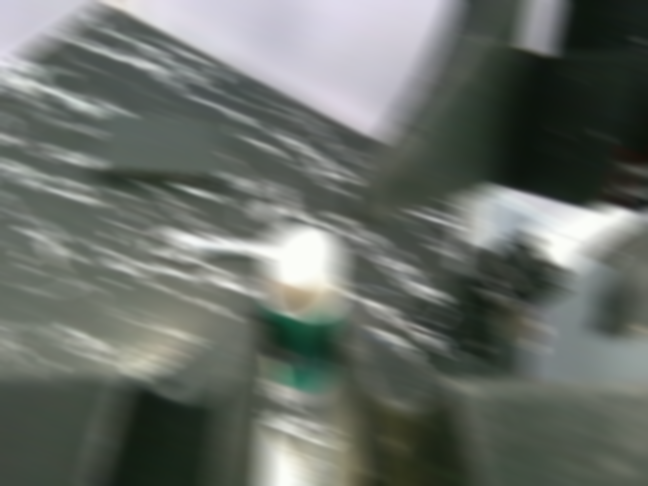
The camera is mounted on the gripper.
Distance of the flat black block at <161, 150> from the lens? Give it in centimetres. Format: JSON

{"value_cm": 57.8}

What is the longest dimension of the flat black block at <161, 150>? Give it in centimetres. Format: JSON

{"value_cm": 15.6}

